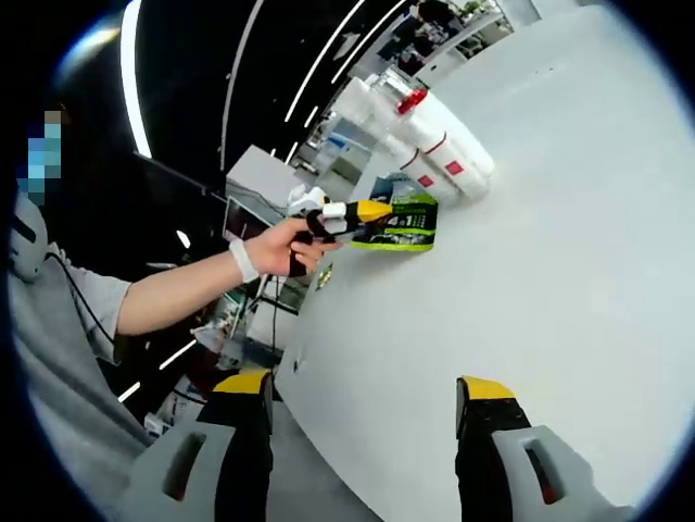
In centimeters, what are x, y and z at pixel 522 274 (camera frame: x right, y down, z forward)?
(12.1, 0.2, 14.2)

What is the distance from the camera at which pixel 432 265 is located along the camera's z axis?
0.788 feet

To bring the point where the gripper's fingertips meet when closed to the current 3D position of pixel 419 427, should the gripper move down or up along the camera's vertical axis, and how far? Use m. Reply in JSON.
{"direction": "down", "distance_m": 0.070}

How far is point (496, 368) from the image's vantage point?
0.420 feet

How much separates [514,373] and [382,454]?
13.6 centimetres

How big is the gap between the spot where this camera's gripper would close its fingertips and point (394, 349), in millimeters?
106

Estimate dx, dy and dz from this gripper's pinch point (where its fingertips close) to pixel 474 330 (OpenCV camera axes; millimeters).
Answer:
(76, -11, 33)

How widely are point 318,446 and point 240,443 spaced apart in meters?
0.26

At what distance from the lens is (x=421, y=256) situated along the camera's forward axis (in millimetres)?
266

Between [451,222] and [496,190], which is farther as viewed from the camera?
[451,222]

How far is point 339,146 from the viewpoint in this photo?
2.71 m

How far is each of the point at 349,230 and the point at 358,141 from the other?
3.422ft

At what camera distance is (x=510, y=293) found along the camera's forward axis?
0.15m

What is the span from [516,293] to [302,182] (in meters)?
4.16

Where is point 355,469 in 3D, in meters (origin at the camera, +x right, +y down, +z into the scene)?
(-0.007, 0.202, 0.172)

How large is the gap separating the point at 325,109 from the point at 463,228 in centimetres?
624.3

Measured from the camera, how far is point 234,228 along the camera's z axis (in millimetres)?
834

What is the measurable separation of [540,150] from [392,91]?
0.17m

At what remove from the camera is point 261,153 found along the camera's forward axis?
387.8 cm

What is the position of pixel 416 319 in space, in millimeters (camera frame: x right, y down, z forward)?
(54, 47, 223)

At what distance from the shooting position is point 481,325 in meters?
0.16

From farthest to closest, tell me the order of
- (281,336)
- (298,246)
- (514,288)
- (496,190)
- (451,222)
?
(281,336) > (298,246) > (451,222) > (496,190) > (514,288)

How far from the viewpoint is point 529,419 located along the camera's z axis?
0.289 feet

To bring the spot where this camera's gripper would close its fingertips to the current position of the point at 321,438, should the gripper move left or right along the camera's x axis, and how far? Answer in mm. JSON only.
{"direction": "left", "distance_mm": 65}

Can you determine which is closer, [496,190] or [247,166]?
[496,190]

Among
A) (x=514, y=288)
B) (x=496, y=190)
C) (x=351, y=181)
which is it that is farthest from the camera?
(x=351, y=181)

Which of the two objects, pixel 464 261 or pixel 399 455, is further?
pixel 464 261
